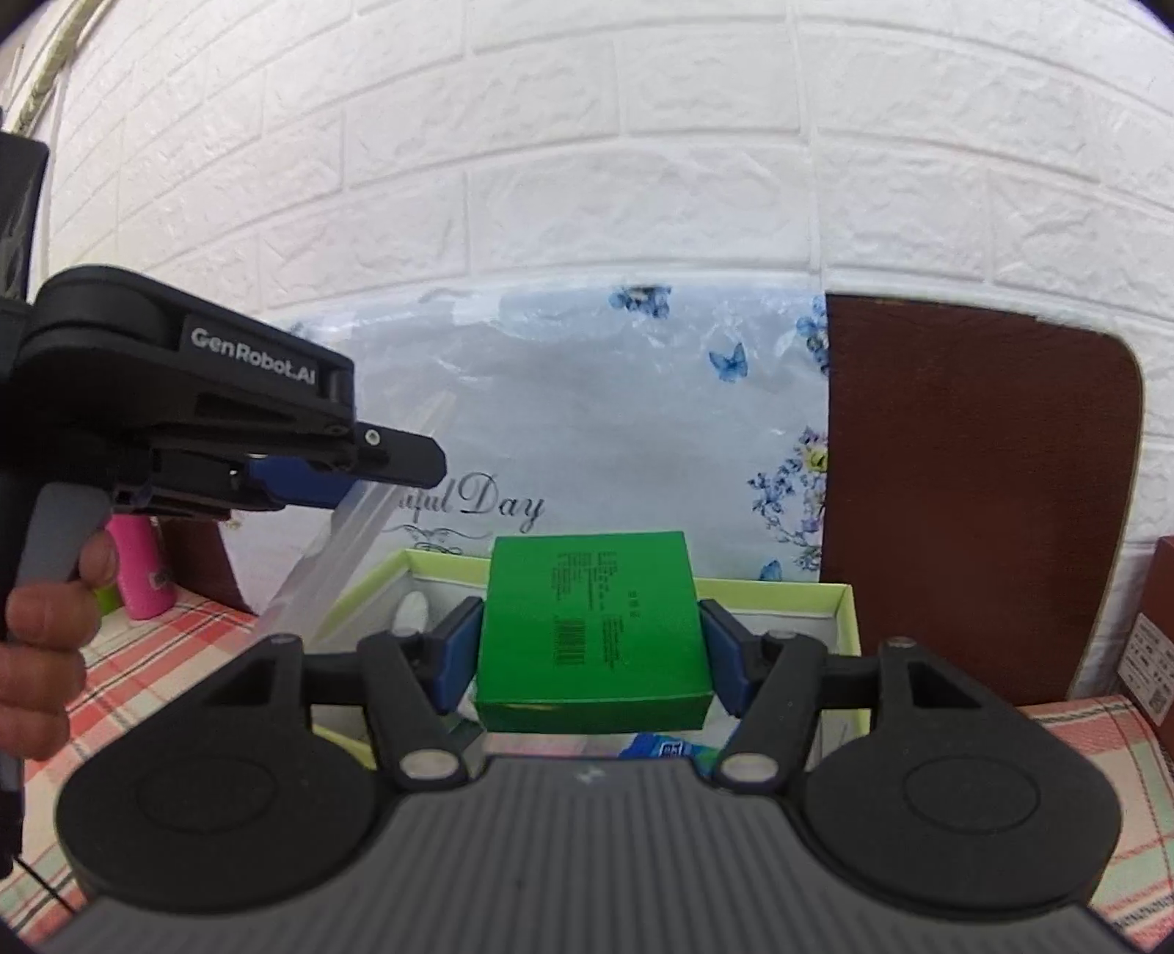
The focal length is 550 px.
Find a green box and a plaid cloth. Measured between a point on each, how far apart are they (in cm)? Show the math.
Green box: pixel (593, 643), depth ≈ 12.2 cm
Plaid cloth: pixel (140, 664), depth ≈ 33.7 cm
Gap in the image plane ≈ 41.5 cm
Depth gap = 33.7 − 12.2 = 21.5 cm
Straight-line distance = √(gap in the image plane² + depth gap²) = √(41.5² + 21.5²) = 46.7 cm
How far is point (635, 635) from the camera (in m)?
0.12
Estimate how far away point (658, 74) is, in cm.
24.0
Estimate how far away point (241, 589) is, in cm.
43.4
